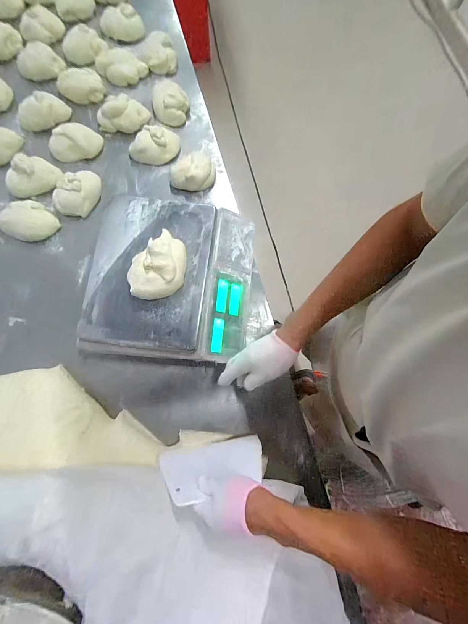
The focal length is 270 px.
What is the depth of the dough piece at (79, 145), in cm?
68.1
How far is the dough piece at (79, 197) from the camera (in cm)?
65.4
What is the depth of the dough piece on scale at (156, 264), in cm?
50.7
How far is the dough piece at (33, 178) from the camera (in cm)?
66.2
